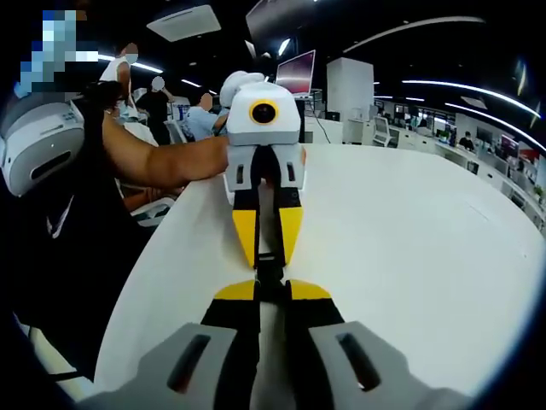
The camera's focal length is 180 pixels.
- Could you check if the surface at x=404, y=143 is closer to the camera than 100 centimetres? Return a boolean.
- False
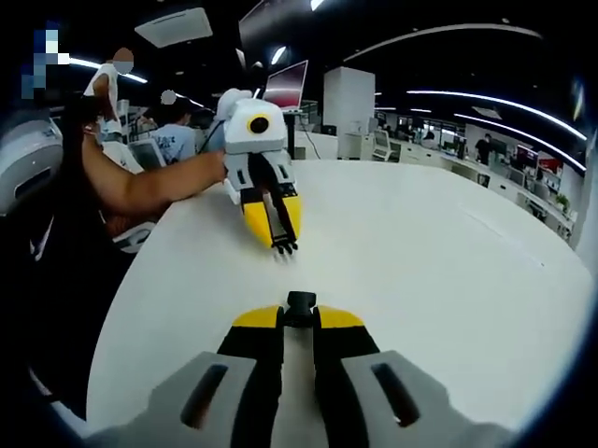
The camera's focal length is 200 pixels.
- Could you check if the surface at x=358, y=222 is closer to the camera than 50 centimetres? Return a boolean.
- True
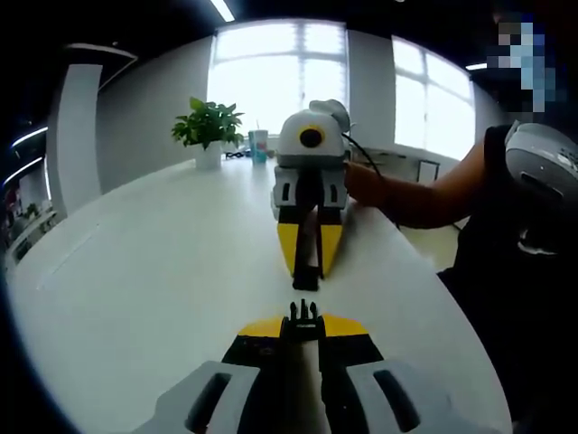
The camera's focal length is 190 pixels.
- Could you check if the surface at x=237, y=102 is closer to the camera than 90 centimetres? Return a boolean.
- False
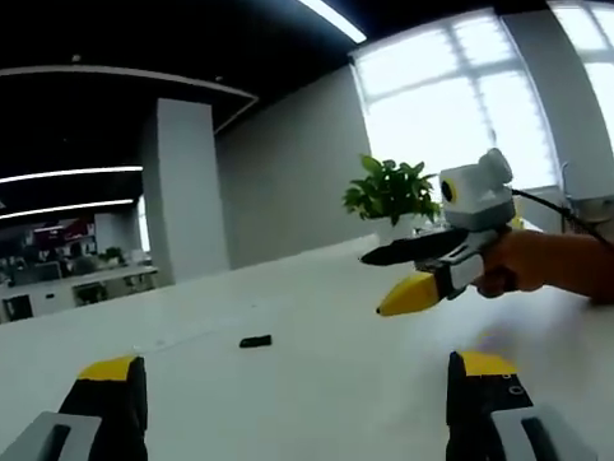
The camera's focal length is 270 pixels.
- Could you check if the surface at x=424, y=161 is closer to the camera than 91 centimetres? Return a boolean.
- False
